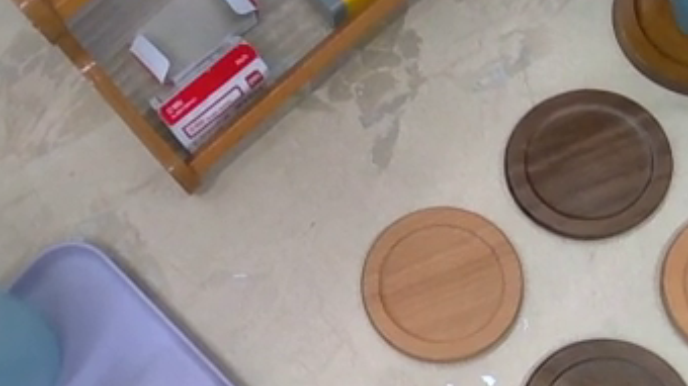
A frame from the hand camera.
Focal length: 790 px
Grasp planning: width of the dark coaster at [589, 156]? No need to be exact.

9cm

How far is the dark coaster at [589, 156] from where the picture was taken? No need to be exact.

45cm

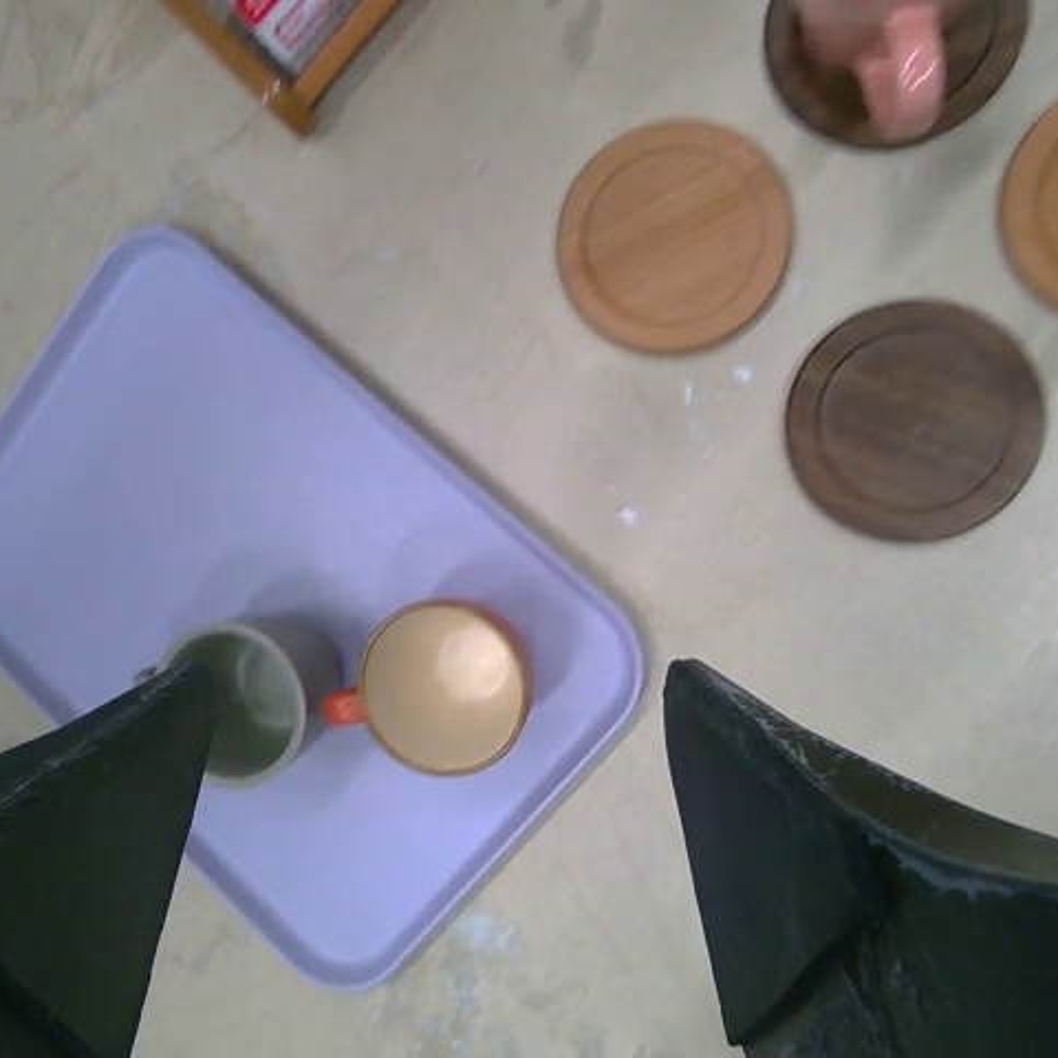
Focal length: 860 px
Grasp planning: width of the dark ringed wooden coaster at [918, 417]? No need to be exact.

9cm

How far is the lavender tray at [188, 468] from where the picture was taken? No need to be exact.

39cm

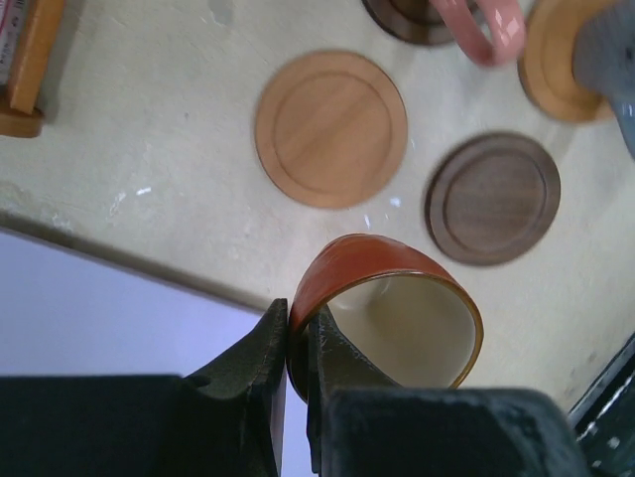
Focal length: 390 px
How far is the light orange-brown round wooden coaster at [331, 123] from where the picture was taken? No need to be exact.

22cm

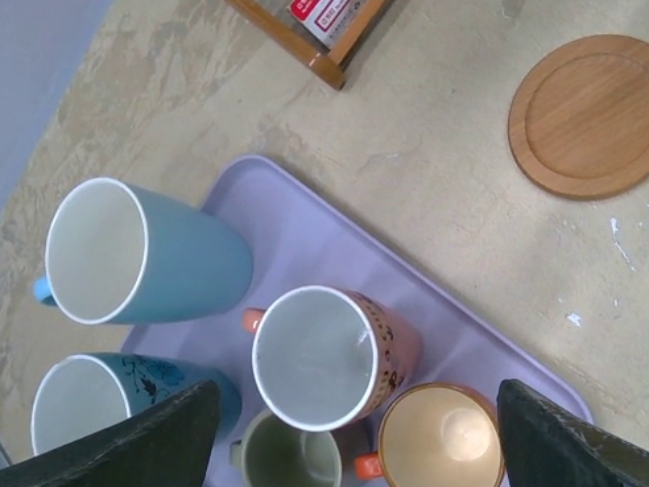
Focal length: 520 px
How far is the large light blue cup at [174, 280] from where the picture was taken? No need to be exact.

29cm

